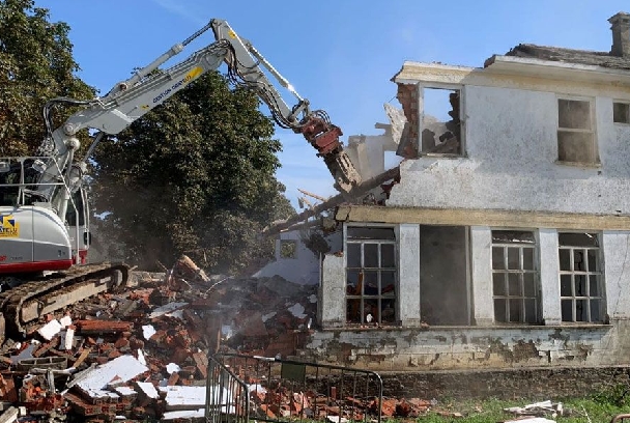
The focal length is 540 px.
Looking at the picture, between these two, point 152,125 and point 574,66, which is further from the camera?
point 152,125

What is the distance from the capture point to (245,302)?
40.8 ft

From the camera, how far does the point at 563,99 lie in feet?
38.5

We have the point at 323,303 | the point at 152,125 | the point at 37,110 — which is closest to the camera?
the point at 323,303

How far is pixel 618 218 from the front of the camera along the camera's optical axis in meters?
11.7

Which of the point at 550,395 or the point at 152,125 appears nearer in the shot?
the point at 550,395

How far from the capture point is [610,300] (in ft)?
37.9

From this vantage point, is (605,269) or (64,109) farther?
(64,109)

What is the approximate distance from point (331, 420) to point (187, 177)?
14.5 metres

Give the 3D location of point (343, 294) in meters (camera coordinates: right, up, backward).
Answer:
(0.53, -1.56, -10.16)

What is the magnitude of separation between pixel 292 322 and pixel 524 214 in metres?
5.28

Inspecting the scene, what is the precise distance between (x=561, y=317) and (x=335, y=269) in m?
5.02

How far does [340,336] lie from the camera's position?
1004 centimetres

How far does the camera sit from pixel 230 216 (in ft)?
72.8

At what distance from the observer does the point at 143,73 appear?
11.8m

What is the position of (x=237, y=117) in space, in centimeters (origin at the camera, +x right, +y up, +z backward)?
(-322, 391, -2261)

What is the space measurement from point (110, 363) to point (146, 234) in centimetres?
1305

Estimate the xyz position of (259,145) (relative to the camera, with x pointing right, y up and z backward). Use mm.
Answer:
(-2368, 2811, -23172)

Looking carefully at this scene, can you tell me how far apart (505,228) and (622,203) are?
2.94m

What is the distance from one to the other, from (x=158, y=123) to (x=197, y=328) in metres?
11.9

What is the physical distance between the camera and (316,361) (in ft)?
32.5

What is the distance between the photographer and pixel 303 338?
32.9 feet

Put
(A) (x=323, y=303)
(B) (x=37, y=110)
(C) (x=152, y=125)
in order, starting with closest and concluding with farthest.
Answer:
(A) (x=323, y=303) < (B) (x=37, y=110) < (C) (x=152, y=125)
